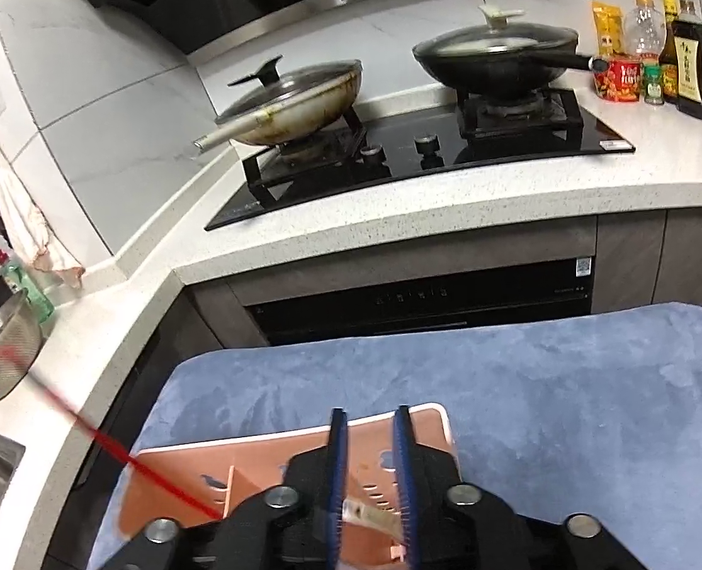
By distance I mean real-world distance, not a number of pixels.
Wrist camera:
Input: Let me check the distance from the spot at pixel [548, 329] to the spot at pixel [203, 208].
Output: 0.758 m
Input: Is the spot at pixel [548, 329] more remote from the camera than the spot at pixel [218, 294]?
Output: nope
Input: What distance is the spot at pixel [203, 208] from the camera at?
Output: 0.841 m
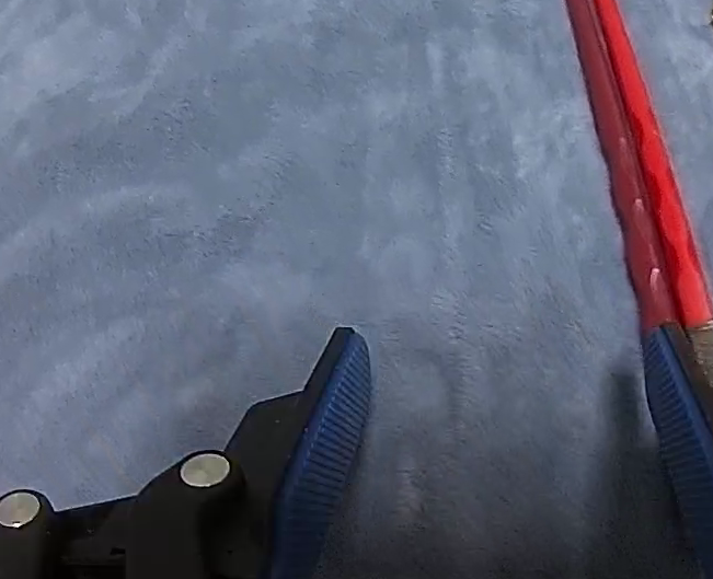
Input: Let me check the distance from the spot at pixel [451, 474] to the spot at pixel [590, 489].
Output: 0.029 m
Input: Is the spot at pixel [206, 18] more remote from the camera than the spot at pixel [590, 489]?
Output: yep
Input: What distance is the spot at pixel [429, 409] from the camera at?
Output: 0.141 m
